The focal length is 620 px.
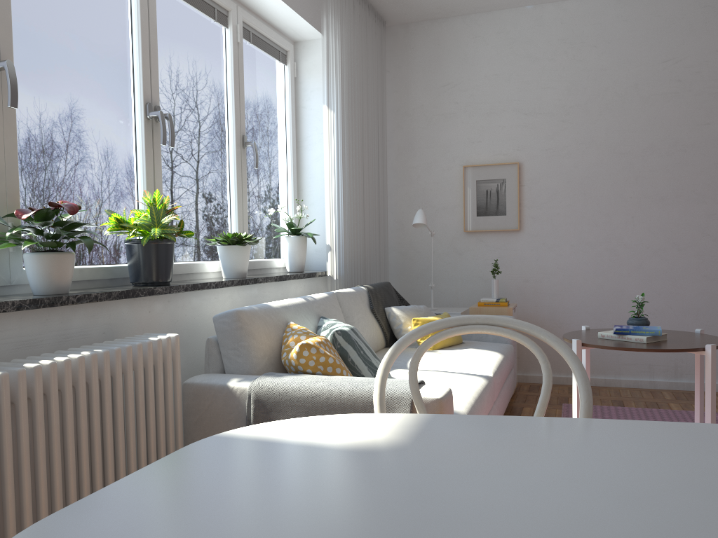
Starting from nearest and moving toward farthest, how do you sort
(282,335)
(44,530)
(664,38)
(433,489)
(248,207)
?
(44,530) < (433,489) < (282,335) < (248,207) < (664,38)

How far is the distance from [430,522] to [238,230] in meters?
2.90

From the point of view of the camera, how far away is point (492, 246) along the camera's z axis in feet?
16.2

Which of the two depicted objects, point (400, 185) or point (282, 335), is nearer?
point (282, 335)

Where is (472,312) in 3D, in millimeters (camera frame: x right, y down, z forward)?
(807, 235, 4429)

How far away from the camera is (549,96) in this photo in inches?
186

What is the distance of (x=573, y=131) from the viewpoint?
4689 millimetres

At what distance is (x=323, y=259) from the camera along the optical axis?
410 centimetres

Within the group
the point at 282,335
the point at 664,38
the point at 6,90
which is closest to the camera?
the point at 6,90

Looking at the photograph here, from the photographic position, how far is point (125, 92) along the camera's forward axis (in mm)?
2606

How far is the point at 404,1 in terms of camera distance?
15.2ft

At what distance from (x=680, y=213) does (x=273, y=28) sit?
3.11 m

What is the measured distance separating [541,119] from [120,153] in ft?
10.9

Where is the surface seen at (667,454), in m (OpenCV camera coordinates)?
(0.41, 0.23, 0.83)

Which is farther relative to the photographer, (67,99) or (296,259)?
(296,259)

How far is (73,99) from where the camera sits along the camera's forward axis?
2.34 metres

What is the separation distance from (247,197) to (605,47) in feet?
9.63

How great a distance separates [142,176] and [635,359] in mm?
3719

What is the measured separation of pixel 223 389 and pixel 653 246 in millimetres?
3587

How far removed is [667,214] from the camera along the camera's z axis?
451 cm

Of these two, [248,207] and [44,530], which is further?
[248,207]

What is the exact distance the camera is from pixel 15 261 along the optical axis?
80.5 inches

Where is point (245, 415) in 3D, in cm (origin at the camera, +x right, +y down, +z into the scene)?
(-40, 47, 217)
